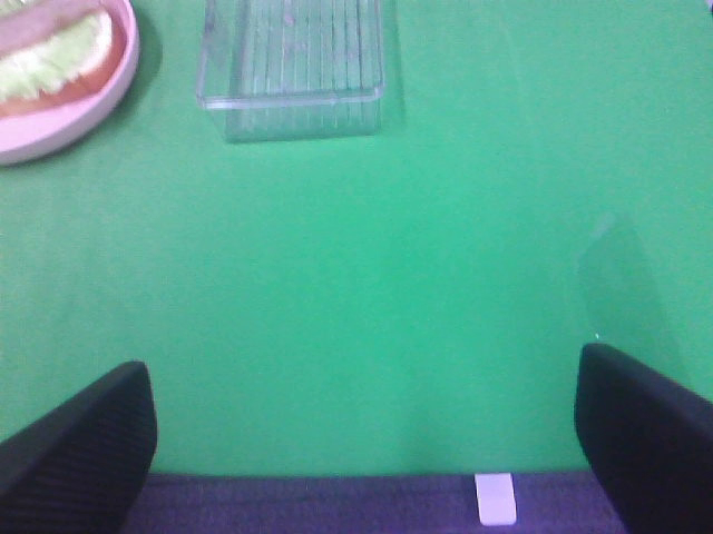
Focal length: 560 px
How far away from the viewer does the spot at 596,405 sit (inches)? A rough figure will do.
approximately 4 inches
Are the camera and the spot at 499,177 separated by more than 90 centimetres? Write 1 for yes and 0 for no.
0
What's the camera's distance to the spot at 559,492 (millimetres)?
approximately 298 millimetres
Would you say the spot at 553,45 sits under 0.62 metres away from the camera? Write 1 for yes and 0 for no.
1
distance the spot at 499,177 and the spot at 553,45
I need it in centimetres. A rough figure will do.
approximately 14 centimetres
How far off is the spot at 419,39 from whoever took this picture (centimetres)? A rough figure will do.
approximately 46 centimetres
